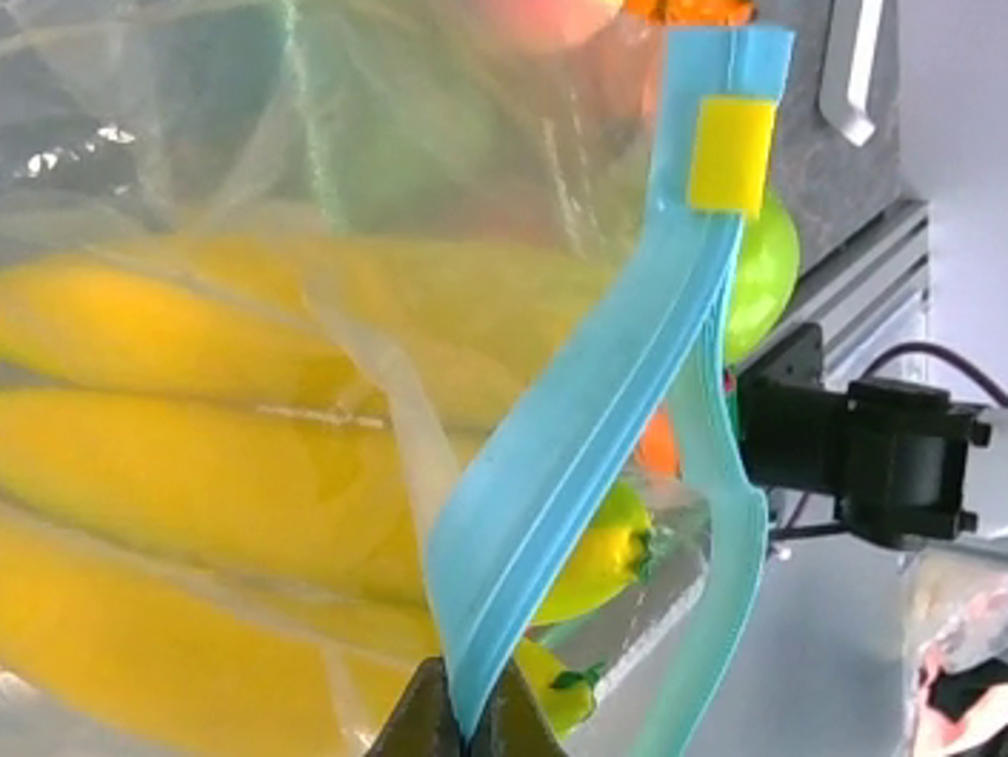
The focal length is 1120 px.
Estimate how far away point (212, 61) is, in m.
0.288
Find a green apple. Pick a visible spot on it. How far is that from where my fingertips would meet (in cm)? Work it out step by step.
Where the fingertips would meet: pixel (466, 673), depth ≈ 14.9 cm
Green apple: pixel (763, 292), depth ≈ 38.1 cm
Ahead = object depth - fingertip depth = 38.1 - 14.9 = 23.2 cm
Right of the fingertips ≈ 9.9 cm
Down from the fingertips ≈ -10.0 cm
Distance = sqrt(ahead^2 + right^2 + down^2) = sqrt(23.2^2 + 9.9^2 + (-10.0)^2) = 27.1 cm
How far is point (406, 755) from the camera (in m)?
0.107
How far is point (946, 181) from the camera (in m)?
0.843
